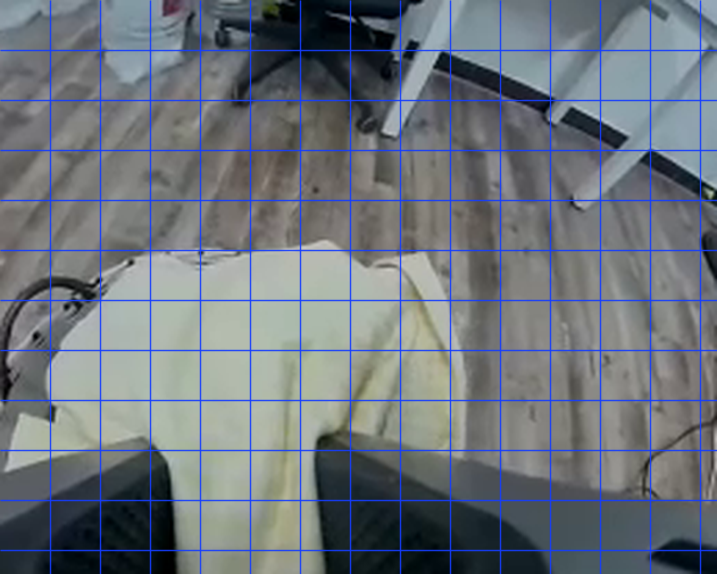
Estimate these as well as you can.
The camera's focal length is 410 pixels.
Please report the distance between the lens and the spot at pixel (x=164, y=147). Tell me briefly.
Roughly 1103 millimeters from the viewpoint.
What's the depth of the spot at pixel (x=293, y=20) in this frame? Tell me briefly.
Maybe 1463 millimeters.
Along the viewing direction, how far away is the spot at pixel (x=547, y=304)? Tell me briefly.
Maybe 1273 millimeters.
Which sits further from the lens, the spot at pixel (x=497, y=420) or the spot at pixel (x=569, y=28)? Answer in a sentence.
The spot at pixel (x=569, y=28) lies farther out.
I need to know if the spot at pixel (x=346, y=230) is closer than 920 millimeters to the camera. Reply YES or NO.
NO
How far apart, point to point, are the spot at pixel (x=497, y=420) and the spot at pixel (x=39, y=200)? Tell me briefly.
roughly 1328 millimeters
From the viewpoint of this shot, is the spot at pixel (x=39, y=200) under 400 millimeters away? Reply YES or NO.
NO
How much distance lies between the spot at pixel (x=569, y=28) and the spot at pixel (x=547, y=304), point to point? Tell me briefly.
1197 millimeters or so.
